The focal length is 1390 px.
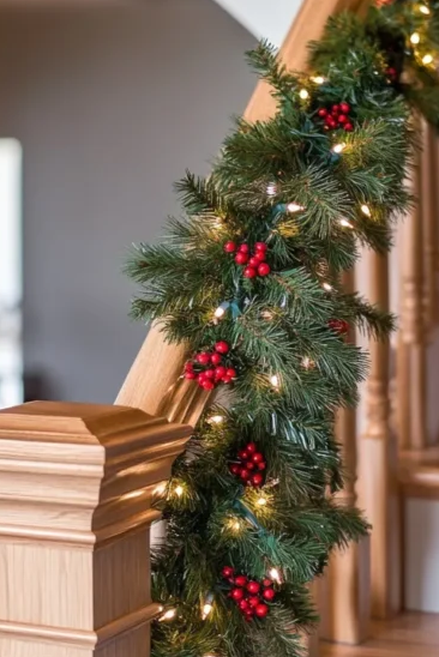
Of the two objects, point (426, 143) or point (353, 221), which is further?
point (426, 143)

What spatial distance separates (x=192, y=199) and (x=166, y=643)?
1.48ft

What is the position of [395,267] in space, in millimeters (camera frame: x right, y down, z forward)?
(268, -92, 2109)

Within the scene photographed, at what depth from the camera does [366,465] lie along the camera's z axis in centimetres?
191

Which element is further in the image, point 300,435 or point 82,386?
point 82,386

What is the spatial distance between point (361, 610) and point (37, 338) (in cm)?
662

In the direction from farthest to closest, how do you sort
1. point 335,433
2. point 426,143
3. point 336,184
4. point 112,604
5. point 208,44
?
point 208,44
point 426,143
point 335,433
point 336,184
point 112,604

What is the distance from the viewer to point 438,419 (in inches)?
88.1

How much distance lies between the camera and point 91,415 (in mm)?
1213

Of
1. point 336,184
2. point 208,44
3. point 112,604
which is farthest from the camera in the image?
point 208,44

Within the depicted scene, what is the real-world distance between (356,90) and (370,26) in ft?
0.43

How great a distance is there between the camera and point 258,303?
1.41 meters

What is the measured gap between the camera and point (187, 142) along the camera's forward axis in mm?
7758

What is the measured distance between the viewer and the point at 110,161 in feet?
26.3

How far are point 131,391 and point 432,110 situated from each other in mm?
578

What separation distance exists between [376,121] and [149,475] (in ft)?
1.57

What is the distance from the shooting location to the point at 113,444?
118 cm

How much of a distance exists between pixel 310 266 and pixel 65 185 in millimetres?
6894

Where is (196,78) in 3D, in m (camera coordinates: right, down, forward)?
(-0.13, -1.40, 7.70)

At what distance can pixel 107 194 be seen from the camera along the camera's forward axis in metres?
8.06

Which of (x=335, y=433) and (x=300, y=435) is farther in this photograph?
(x=335, y=433)

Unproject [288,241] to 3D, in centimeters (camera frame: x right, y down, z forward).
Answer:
(7, -9, 143)

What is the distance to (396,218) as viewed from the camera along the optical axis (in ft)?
5.97
